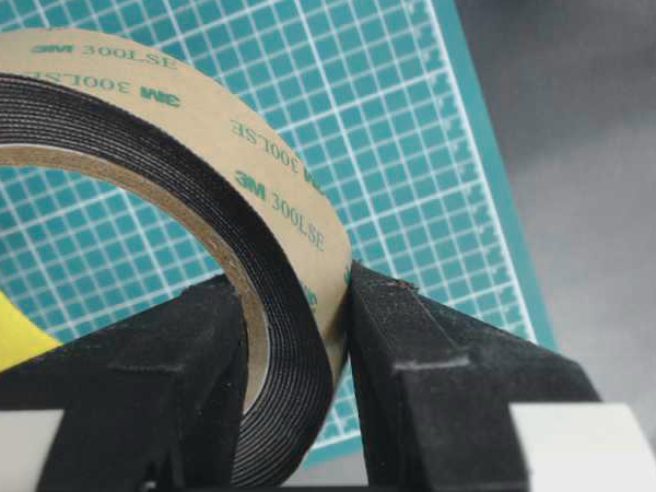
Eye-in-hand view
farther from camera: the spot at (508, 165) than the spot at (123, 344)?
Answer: Yes.
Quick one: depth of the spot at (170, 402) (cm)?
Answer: 7.9 centimetres.
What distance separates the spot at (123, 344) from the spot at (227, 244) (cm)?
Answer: 2.6 centimetres.
